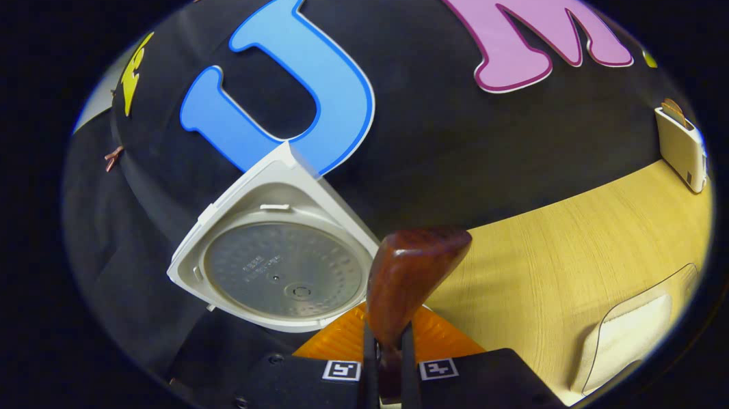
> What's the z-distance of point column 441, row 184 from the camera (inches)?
I'd say 12.9 inches.
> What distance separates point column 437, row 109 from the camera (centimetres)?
The camera is 23.0 centimetres from point column 437, row 109.
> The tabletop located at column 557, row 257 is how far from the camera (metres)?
It's roughly 0.278 metres from the lens.
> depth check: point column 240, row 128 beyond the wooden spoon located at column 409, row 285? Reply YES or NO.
YES
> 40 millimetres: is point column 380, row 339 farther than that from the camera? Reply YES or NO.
YES
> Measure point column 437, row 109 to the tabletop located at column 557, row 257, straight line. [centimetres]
Best guess: 36.1 centimetres.
